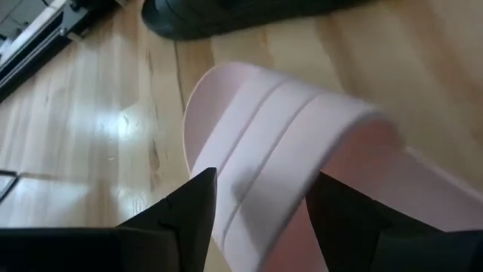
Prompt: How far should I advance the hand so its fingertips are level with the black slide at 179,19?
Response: Close to 14.0 cm.

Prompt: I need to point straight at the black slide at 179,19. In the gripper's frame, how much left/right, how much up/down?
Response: The in-plane displacement from the gripper axis to the black slide at 179,19 amounts to 6.6 cm to the left and 8.1 cm up.

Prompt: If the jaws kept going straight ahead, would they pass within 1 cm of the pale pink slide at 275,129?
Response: No.

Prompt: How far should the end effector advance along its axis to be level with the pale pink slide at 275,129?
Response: About 0.6 cm.

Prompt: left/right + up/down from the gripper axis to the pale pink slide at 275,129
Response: It's 0.4 cm to the right and 2.2 cm up.

